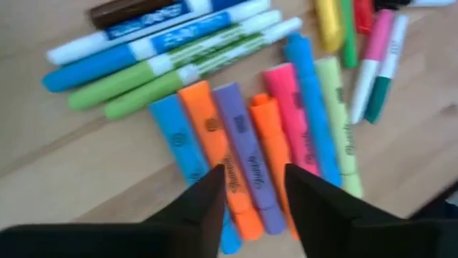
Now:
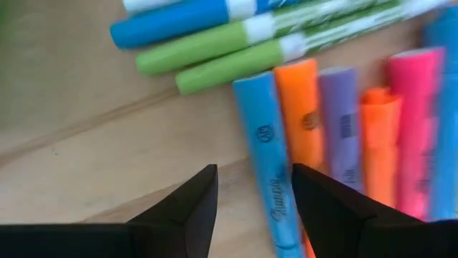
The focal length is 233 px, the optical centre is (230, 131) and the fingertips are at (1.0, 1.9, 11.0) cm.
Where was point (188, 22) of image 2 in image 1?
[105, 67]
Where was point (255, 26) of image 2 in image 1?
[156, 63]
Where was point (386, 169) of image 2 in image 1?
[280, 150]
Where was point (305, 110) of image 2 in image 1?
[206, 117]
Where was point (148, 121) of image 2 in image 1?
[86, 146]
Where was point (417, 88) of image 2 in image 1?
[285, 89]
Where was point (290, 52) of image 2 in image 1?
[187, 78]
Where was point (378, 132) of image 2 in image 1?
[264, 126]
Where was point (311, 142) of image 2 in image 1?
[217, 140]
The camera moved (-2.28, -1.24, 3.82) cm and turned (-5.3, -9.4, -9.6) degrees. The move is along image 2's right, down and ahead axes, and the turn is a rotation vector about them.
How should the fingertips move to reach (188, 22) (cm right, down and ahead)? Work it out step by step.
Match in image 1: (105, 67)
Lens distortion: small, but there's too little parallax to triangulate reliably
Depth by eye: about 9.1 cm
Right of the camera = (x - centre x) * depth / focal length = (188 - 230) * 9.1 / 233 = -1.6 cm
Down from the camera = (y - centre y) * depth / focal length = (22 - 131) * 9.1 / 233 = -4.3 cm
From the fingertips = (right, down, depth) - fingertips = (-1.6, -4.3, 9.1) - (1.0, 1.9, 11.0) = (-2.6, -6.2, -1.9) cm
If I closed now, would that point be between the fingertips? no
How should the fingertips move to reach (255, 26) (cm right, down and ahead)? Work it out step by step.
Match in image 1: (156, 63)
Lens distortion: small
Corrected for the turn = (156, 63) rotated by (5.3, 9.4, 9.6) degrees = (208, 33)
Disparity in x = 208 - 255 = -47 px
Pixels from centre = 208 - 230 = -22 px
Depth = (focal length * move right - pixels from centre * move ahead) / disparity = (233 * (-2.28) - (-22) * 3.82) / (-47) = (-531.24 - (-84.04)) / (-47) = -447.2 / (-47) = 9.5 cm
Right of the camera = (x - centre x) * depth / focal length = (255 - 230) * 9.5 / 233 = 1.0 cm
Down from the camera = (y - centre y) * depth / focal length = (26 - 131) * 9.5 / 233 = -4.3 cm
From the fingertips = (right, down, depth) - fingertips = (1.0, -4.3, 9.5) - (1.0, 1.9, 11.0) = (0.0, -6.2, -1.5) cm
If I closed now, would that point be between the fingertips? no
